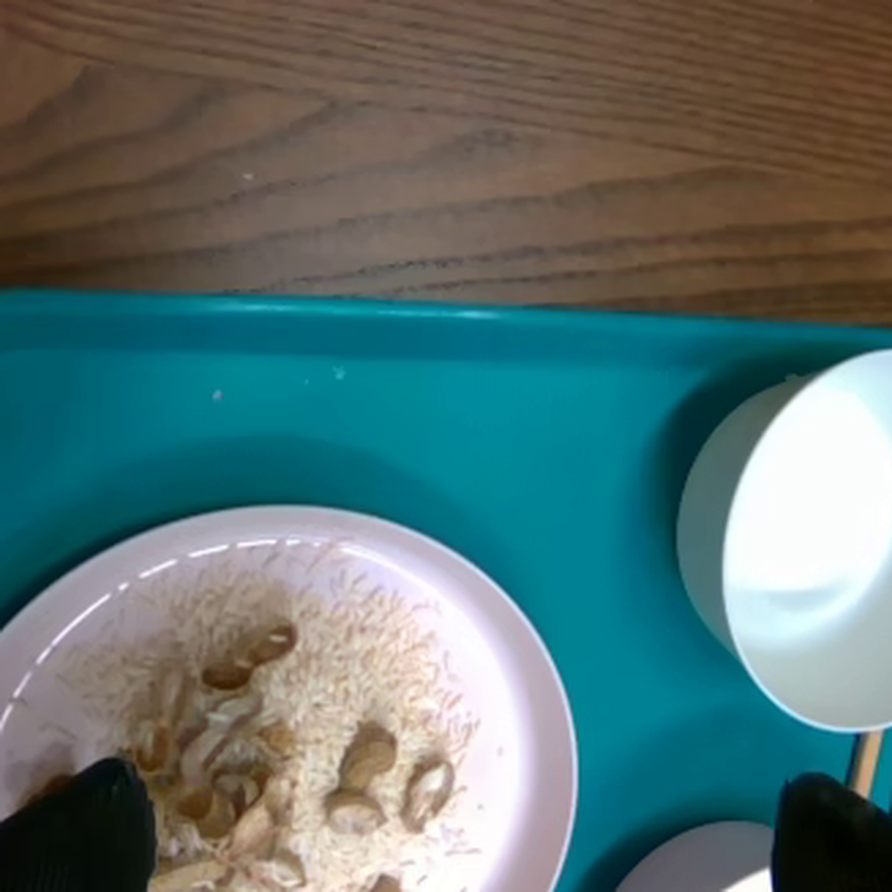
(1) What's the lateral misalignment of the teal serving tray seen at (96,413) relative to the jaws, in mm?
Solution: Left by 100 mm
(2) The plate seen at (358,576) - right of the hand or not?
Solution: Nope
(3) Robot, how far forward along the approach axis is the plate seen at (358,576) from your fingertips, in mm?
Solution: 149 mm
(4) Along the gripper's pointing direction, how far is the fingertip plane from the teal serving tray seen at (96,413), in mm?
Solution: 154 mm
